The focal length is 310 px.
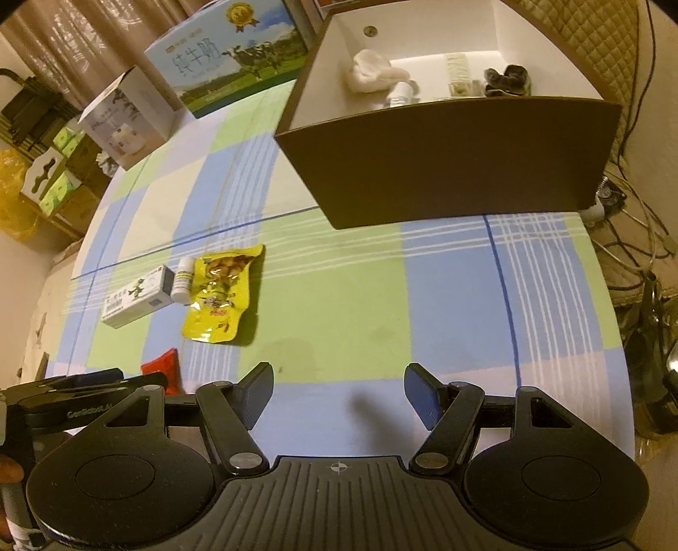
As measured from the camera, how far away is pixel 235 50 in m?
0.408

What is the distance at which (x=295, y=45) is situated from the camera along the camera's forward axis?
0.409m

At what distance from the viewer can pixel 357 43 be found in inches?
14.87

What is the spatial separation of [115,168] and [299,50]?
3.301 feet

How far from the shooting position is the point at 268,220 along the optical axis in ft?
1.084

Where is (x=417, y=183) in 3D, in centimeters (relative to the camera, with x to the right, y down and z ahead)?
(6.0, -8.3, 22.3)

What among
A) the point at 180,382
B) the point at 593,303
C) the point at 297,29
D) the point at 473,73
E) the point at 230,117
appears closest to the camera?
the point at 593,303

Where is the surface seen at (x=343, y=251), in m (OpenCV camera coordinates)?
(0.006, -0.038, 0.279)

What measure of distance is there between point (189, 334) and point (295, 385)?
0.130m

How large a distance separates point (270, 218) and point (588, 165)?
0.306m

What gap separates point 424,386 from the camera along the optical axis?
0.106m

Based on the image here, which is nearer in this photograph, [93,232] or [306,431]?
[306,431]

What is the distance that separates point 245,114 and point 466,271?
1.503 feet

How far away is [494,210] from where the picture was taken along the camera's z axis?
0.237m

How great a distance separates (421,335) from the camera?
223 millimetres

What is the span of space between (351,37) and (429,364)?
0.469m

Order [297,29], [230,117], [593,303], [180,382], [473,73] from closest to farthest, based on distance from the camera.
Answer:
1. [593,303]
2. [180,382]
3. [473,73]
4. [297,29]
5. [230,117]

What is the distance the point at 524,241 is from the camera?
22.3 cm

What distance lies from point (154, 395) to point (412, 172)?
0.209 meters

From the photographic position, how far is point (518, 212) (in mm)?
234

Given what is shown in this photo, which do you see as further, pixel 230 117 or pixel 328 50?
pixel 230 117

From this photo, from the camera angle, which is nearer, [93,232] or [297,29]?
[297,29]

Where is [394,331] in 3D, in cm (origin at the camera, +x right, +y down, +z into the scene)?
(4.2, 2.7, 23.2)
